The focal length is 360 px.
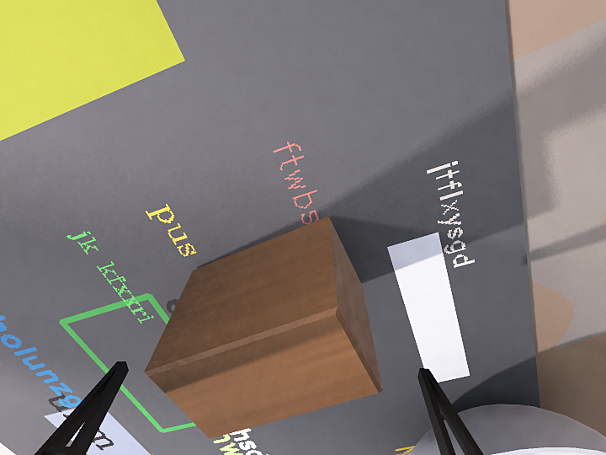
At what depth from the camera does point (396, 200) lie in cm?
12.7

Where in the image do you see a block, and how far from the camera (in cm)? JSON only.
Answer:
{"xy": [268, 334], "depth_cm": 9.2}

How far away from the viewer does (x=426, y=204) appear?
0.13m

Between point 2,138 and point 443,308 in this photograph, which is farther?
point 443,308

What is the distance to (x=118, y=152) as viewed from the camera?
0.12 meters

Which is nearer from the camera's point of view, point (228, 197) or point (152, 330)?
point (228, 197)

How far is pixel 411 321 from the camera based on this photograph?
0.505 feet

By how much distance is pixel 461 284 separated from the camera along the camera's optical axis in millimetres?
144

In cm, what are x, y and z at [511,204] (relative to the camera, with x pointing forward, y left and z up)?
(12.7, -7.3, 0.8)

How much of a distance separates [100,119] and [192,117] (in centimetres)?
2.9

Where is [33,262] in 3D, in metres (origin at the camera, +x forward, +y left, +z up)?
(0.143, 0.106, -0.014)

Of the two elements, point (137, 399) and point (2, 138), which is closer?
point (2, 138)

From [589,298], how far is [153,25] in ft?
0.61

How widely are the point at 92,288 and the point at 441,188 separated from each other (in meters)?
0.14

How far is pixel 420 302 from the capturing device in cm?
14.9

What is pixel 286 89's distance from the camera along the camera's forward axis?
0.11 meters

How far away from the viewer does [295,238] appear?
0.13 meters

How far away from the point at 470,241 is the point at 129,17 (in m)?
0.13
